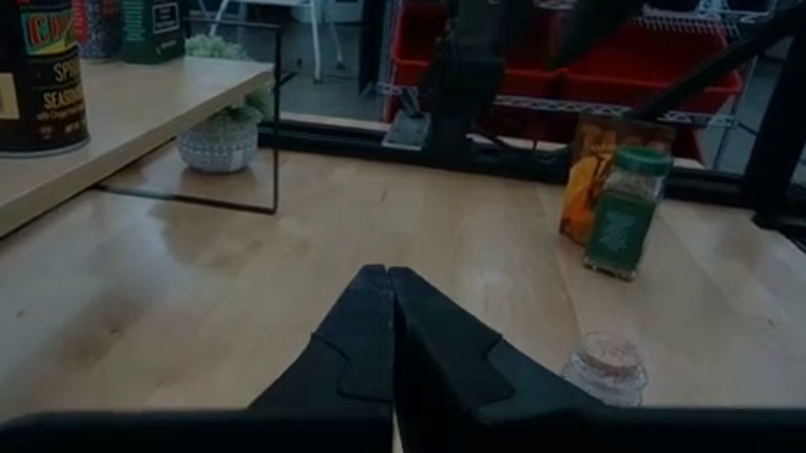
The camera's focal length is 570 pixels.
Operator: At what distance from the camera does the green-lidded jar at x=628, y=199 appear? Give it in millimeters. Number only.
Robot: 462
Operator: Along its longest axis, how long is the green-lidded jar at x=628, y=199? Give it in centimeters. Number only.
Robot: 11.0
